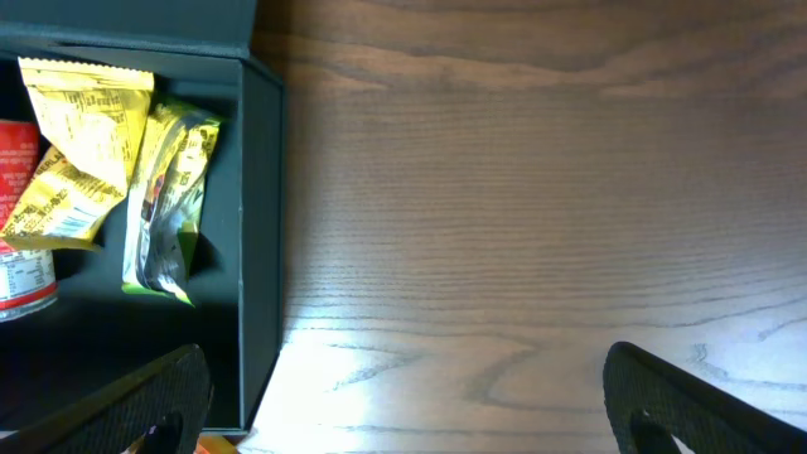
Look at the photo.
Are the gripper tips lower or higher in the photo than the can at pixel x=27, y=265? Lower.
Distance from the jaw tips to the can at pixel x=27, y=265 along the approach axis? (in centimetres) 11.1 cm.
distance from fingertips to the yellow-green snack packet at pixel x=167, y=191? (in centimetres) 18.8 cm.
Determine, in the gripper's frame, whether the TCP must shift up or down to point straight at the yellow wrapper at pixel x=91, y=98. Up.
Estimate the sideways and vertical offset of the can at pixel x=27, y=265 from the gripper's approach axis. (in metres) Left: 0.196 m / down: 0.036 m.
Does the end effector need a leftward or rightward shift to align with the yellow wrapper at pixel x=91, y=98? Left.
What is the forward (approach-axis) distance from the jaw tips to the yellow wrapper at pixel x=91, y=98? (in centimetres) 13.4 cm.
